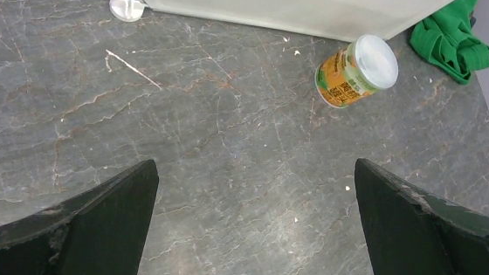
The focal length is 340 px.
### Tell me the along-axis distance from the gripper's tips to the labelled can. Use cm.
~23.7 centimetres.

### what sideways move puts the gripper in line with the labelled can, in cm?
Right 13.1 centimetres.

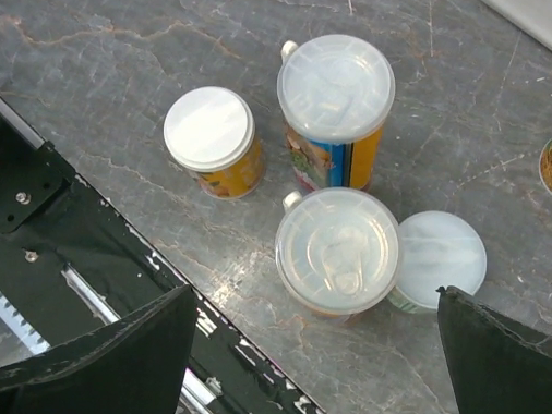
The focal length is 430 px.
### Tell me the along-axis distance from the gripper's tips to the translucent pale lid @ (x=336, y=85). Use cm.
~14.1 centimetres.

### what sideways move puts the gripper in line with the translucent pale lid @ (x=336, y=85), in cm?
Right 1.1 centimetres.

